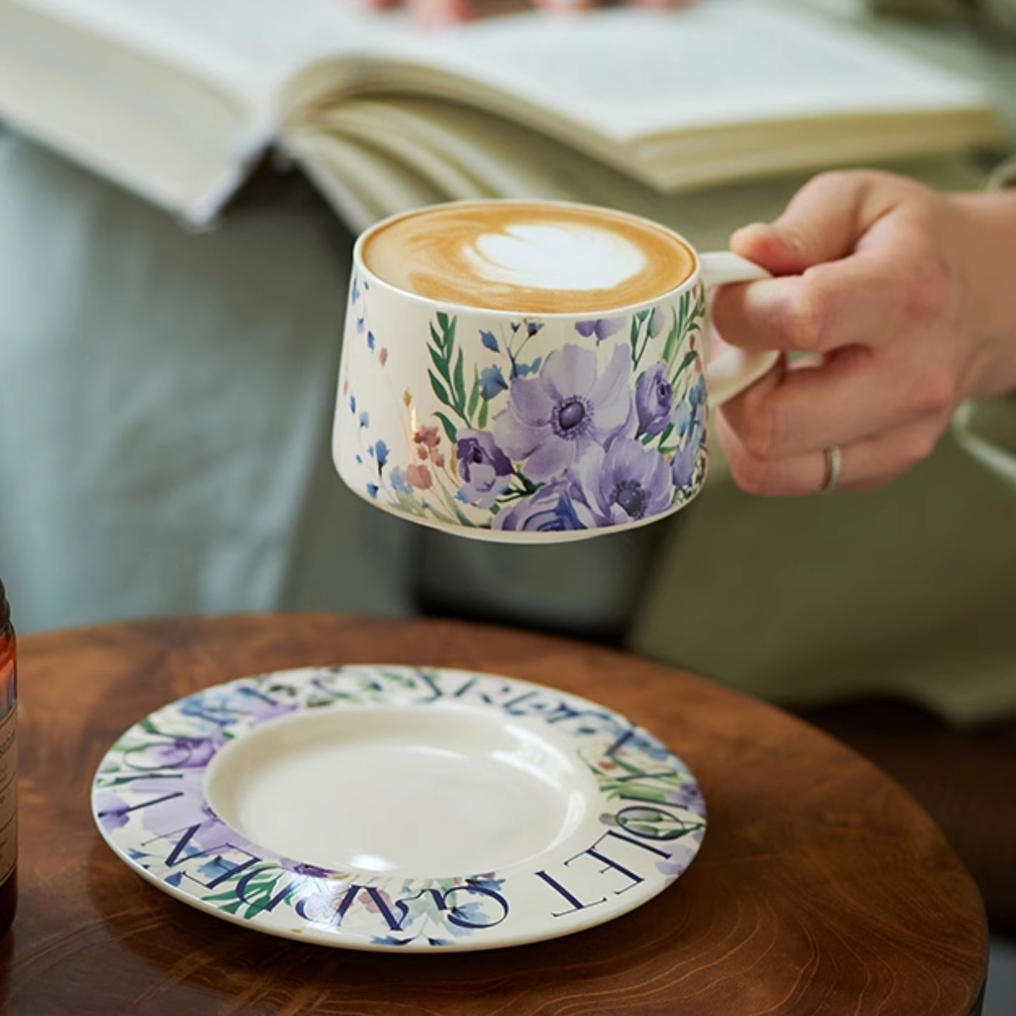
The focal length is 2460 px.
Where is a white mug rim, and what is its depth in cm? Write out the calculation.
Pixel: (520, 313)
Opposite edges: (353, 261), (700, 273)
Span in the image = √((700 - 353)² + (273 - 261)²) = 347 px
Actual span ≈ 8.9 cm
Depth = focal length × actual span / span in the image = 2460 × 8.9 / 347 = 63.1 cm
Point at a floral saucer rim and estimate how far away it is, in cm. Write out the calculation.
Pixel: (397, 903)
Opposite edges: (93, 801), (702, 832)
Span in the image = √((702 - 93)² + (832 - 801)²) = 610 px
Actual span ≈ 15.8 cm
Depth = focal length × actual span / span in the image = 2460 × 15.8 / 610 = 63.7 cm
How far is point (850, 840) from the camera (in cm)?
68.0
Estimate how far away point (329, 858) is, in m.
0.638
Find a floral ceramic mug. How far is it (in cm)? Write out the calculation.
Pixel: (534, 408)
Opposite edges: (335, 420), (774, 362)
Span in the image = √((774 - 335)² + (420 - 362)²) = 443 px
Actual span ≈ 11.4 cm
Depth = focal length × actual span / span in the image = 2460 × 11.4 / 443 = 63.3 cm
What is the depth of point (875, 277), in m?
0.721
